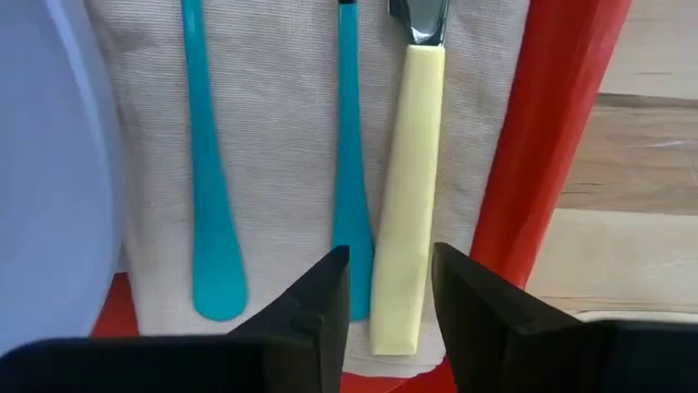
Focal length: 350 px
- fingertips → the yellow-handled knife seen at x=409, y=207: 1.7 cm.
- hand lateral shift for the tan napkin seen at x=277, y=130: 3.4 cm to the left.
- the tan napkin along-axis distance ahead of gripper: 1.1 cm.
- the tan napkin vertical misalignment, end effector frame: 3.7 cm up.
